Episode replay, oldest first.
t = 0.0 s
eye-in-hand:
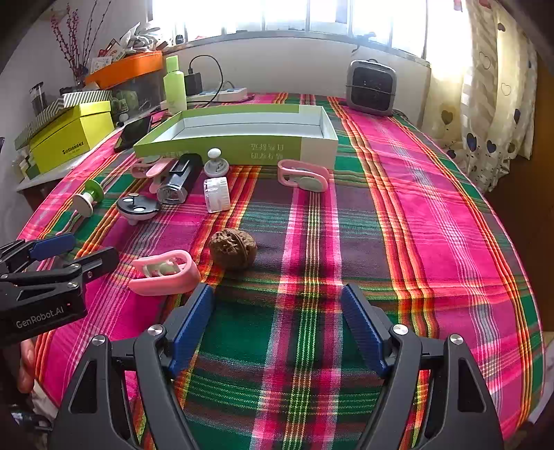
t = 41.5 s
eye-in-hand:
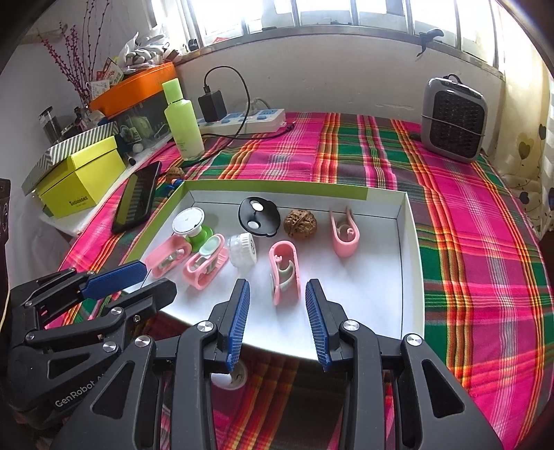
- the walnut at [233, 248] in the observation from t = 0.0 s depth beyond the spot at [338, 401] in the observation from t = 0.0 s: 4.3 cm.
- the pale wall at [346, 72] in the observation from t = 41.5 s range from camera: 38.4 cm.
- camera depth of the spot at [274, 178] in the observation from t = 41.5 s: 26.2 cm.
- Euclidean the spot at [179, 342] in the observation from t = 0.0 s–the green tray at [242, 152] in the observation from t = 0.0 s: 19.1 cm.
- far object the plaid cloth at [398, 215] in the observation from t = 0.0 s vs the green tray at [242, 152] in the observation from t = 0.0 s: The green tray.
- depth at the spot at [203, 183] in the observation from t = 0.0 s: 20.3 cm.
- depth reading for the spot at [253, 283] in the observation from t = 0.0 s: 12.7 cm.
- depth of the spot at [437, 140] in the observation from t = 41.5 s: 24.2 cm.
